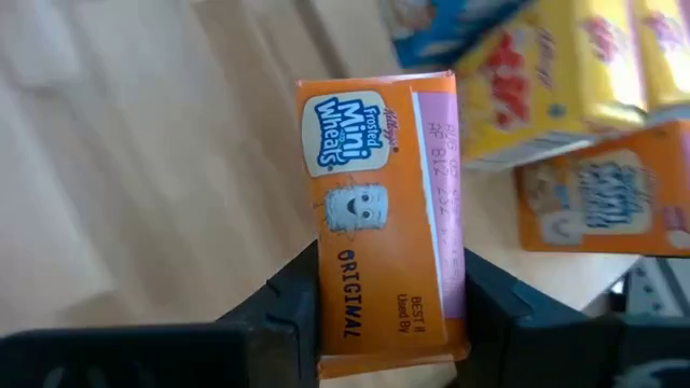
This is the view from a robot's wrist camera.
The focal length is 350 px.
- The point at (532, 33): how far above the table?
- About 14.1 cm.
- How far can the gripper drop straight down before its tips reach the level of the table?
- About 18.1 cm.
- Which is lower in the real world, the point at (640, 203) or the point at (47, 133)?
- The point at (47, 133).
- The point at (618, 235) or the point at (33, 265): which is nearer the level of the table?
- The point at (33, 265).
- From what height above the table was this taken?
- About 28.2 cm.
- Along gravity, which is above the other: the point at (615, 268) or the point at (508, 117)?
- The point at (508, 117).
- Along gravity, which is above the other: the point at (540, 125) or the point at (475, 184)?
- The point at (540, 125).
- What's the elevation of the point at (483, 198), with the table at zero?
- About 4.5 cm.
